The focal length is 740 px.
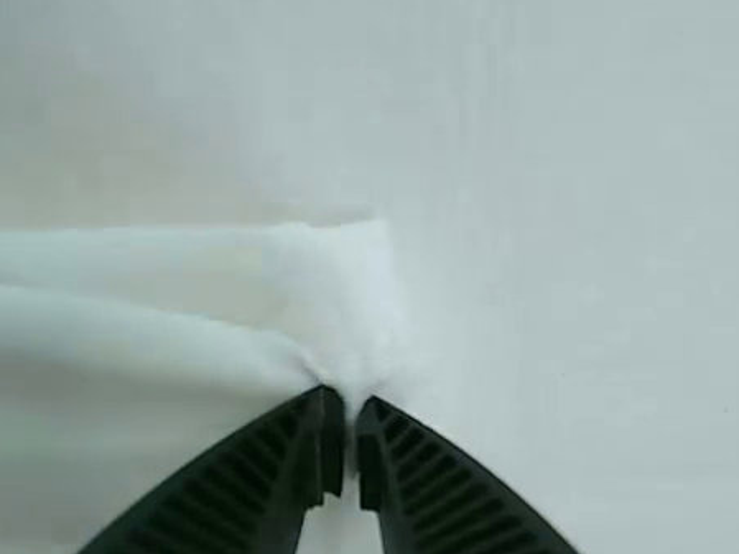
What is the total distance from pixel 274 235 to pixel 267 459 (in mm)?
72

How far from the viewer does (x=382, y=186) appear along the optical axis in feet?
0.55

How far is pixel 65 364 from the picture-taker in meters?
0.14

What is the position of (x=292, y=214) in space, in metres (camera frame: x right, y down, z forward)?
(-0.018, -0.014, 0.170)

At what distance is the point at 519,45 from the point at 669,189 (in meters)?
0.05

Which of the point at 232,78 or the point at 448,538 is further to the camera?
the point at 232,78

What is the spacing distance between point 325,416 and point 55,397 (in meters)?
0.06

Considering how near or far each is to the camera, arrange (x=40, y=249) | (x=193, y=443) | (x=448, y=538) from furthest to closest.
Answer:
(x=40, y=249) → (x=193, y=443) → (x=448, y=538)

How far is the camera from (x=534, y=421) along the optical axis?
0.18 m

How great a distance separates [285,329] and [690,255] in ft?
0.30

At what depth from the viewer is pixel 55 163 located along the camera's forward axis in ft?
0.56

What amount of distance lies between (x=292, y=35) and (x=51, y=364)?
83 mm

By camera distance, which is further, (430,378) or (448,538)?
(430,378)

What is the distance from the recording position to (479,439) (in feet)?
0.58

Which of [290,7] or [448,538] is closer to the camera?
[448,538]

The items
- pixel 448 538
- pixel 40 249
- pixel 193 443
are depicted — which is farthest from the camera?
pixel 40 249

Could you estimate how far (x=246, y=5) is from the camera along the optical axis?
160mm

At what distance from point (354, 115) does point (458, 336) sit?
0.180 feet

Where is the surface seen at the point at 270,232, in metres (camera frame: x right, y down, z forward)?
(-0.022, -0.010, 0.165)

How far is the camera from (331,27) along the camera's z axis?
0.522 feet

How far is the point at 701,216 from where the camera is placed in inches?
6.48

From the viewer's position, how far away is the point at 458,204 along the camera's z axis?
6.53 inches

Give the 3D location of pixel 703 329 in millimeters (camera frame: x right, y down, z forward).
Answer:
(78, 12, 171)
